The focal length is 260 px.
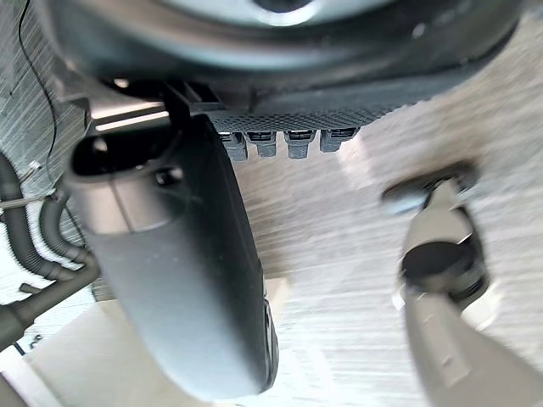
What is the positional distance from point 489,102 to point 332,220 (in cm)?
42.0

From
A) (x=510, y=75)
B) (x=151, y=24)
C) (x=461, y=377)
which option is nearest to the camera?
(x=151, y=24)

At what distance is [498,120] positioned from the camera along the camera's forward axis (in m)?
0.505

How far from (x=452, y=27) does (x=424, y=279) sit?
0.321 meters

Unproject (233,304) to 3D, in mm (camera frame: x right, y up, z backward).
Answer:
(-10, -23, -62)

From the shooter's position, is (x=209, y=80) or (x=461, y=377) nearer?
(x=209, y=80)

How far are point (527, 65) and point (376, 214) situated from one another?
0.403m

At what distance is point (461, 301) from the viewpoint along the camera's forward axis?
11.65 inches

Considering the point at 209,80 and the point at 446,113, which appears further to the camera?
the point at 446,113

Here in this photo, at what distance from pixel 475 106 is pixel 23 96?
1.494 m

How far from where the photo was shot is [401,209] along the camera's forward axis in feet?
2.067

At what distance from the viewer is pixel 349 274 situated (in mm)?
771

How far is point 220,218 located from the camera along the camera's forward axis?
0.058 meters

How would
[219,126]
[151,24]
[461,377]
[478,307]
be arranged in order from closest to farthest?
[151,24] < [219,126] < [461,377] < [478,307]

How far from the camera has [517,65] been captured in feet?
1.527

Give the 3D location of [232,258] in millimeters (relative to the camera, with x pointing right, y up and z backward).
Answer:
(-11, -12, -62)

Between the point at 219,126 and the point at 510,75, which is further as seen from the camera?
the point at 510,75

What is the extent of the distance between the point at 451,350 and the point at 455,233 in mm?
175

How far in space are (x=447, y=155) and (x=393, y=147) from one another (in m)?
0.110

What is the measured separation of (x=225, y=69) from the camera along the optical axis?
5.1cm

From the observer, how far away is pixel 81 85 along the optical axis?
50 millimetres

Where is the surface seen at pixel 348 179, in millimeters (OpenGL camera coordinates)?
(184, 73, -661)

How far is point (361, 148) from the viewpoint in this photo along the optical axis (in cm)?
62.0
